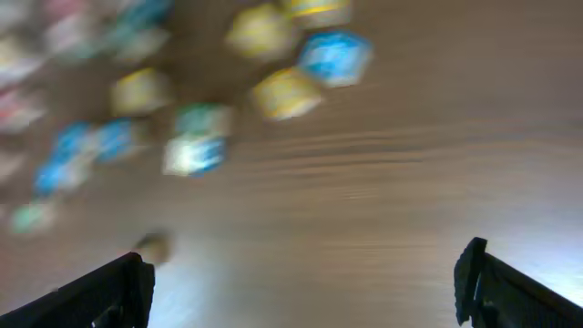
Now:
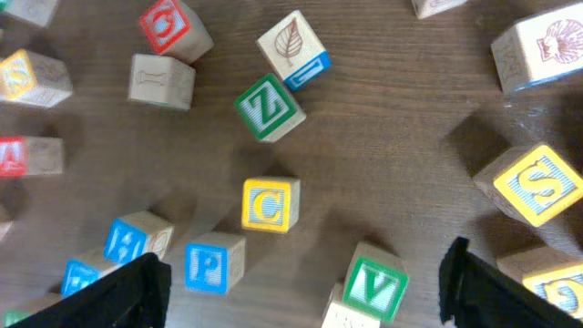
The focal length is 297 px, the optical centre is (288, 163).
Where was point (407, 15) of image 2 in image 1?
out of view
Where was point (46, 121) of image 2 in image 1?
[31, 83]
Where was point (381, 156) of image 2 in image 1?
[209, 47]
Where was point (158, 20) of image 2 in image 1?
out of view
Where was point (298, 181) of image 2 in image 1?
[165, 75]
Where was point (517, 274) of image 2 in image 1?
[271, 88]
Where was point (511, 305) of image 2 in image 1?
on the gripper
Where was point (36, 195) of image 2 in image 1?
[32, 133]
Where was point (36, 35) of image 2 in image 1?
[18, 29]
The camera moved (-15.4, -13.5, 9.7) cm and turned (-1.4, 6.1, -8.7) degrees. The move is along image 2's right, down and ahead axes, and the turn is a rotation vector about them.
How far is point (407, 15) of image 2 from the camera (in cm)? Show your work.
Same point in image 1: out of view, so can't triangulate
Depth by eye ~ 18.8 cm
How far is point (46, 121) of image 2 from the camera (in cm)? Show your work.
Same point in image 1: (31, 83)
Lens distortion: small
With the camera's turn undone = (31, 83) rotated by (1.4, -6.1, 8.7) degrees = (-15, 21)
Parallax in y = 21 - 121 = -100 px
Pixels from centre = 21 - 163 = -142 px
Depth = (focal length * move down - pixels from centre * move ahead) / parallax = (297 * (-13.5) - (-142) * 9.7) / (-100) = (-4009.5 - (-1377.4)) / (-100) = -2632.1 / (-100) = 26.3 cm
